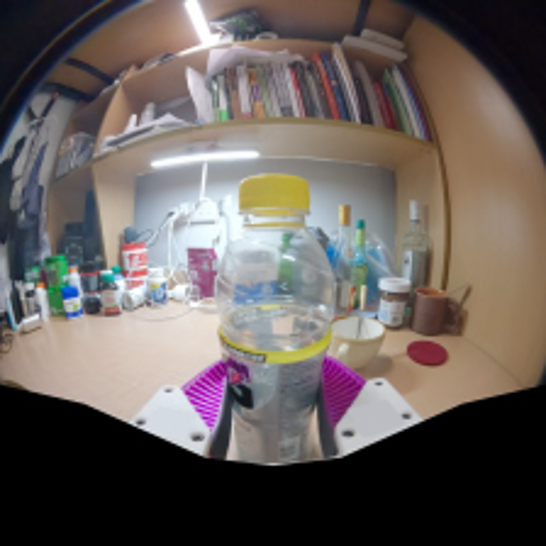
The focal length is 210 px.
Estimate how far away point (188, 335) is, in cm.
40.8
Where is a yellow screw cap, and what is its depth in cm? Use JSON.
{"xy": [262, 193], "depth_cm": 9.3}
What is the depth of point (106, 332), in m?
0.354
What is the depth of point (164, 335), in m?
0.396
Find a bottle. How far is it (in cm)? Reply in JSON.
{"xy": [276, 281], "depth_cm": 8.8}
